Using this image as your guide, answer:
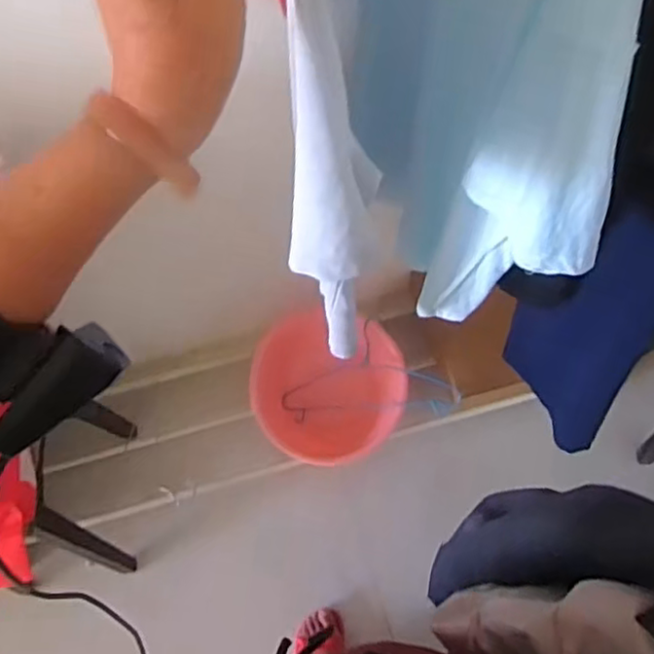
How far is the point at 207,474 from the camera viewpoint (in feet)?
4.669

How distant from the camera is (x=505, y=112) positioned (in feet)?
1.760

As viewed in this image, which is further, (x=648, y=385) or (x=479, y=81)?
(x=648, y=385)

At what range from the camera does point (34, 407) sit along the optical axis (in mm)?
309

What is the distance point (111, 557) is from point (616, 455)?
107.5 cm

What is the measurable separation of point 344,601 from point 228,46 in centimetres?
122.8

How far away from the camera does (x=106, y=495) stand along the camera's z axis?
4.553ft

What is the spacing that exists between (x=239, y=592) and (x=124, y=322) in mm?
600

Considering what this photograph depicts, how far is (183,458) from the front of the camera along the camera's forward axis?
142.5 cm

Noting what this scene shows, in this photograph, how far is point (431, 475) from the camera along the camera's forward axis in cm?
134.1

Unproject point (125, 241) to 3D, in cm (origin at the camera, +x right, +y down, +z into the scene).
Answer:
(-41.0, -17.3, 135.2)

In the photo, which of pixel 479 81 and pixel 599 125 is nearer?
pixel 599 125

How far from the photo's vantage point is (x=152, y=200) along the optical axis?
1336 millimetres

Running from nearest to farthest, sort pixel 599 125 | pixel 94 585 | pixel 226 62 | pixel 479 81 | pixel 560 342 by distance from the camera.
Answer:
pixel 226 62, pixel 599 125, pixel 479 81, pixel 560 342, pixel 94 585

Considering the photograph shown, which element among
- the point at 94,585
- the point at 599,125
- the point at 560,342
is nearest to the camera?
the point at 599,125

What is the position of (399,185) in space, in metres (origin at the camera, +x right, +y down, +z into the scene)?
(0.089, -0.174, 0.819)

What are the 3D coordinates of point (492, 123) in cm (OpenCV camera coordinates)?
(14.0, -17.2, 56.1)

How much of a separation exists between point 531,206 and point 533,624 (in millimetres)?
328

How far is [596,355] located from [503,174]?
0.442m

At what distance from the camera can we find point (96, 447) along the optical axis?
1393 millimetres

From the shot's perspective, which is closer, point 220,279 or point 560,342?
point 560,342

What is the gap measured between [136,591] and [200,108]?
4.095 ft

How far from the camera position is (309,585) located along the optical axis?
1.336 meters
